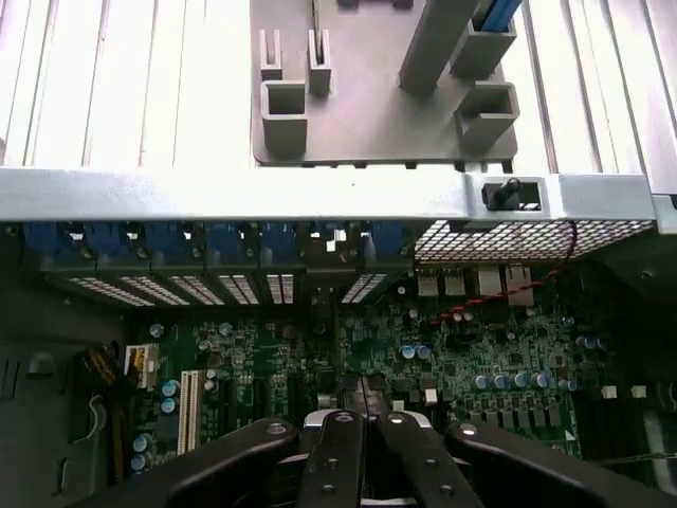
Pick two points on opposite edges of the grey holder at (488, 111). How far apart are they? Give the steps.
Real size ≈ 3.8 cm
Opposite edges: (465, 97), (504, 131)
Size in pixels = √((504 − 465)² + (131 − 97)²) = 52 px
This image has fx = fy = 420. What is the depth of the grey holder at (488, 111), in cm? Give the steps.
Distance from the camera = focal length × real size / size in pixels = 420 × 3.8 / 52 = 30.7 cm
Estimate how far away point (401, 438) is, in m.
0.100
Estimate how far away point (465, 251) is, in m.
0.229
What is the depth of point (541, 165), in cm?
33.7
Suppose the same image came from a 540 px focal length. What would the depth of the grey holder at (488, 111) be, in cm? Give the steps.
Distance from the camera = focal length × real size / size in pixels = 540 × 3.8 / 52 = 39.5 cm
